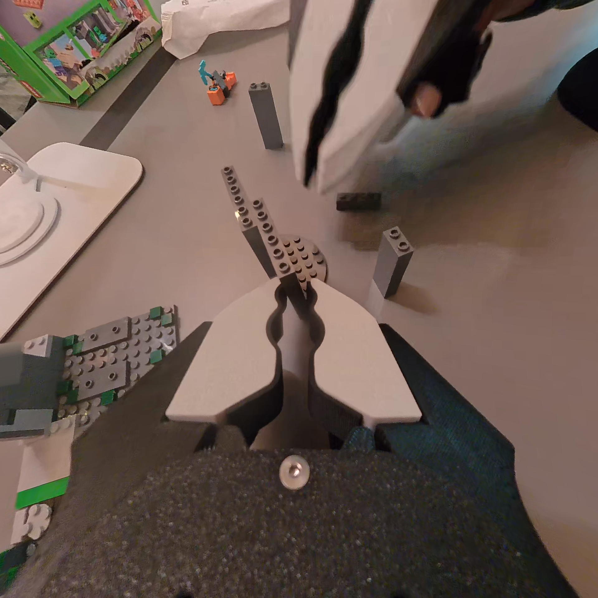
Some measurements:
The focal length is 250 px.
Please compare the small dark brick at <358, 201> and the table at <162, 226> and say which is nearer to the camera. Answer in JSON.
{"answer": "small dark brick"}
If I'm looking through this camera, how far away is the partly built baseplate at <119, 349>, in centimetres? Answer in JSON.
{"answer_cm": 17}
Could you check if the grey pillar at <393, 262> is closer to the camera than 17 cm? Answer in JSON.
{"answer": true}
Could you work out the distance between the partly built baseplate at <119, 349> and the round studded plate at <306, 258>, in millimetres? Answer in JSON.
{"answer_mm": 142}
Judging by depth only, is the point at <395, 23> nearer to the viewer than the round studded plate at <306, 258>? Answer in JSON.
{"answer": true}
